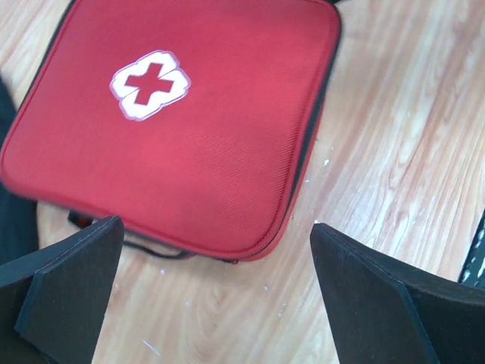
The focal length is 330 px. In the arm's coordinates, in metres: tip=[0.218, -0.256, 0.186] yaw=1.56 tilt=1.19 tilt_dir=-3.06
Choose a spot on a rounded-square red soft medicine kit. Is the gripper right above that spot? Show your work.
Rounded-square red soft medicine kit: pixel (161, 136)
Spot straight below the gripper: (241, 247)
Gap right in the picture ≈ -0.060 m
Gap up in the picture ≈ 0.082 m
Picture right, in the arm's axes = (cos(yaw), sin(yaw)) = (cos(1.56), sin(1.56)) = (0.011, 1.000)
Picture up, in the arm's axes = (-sin(yaw), cos(yaw)) = (-1.000, 0.011)
Move = gap right × picture right + gap up × picture up = -0.060 × (0.011, 1.000) + 0.082 × (-1.000, 0.011) = (-0.083, -0.059) m
Target = tip + move = (0.218, -0.256) + (-0.083, -0.059) = (0.135, -0.315) m
Length of the move = √((-0.083)² + (-0.059)²) = 0.102 m
Lined up (within 0.02 m)? 0.102 ≥ 0.02, so no
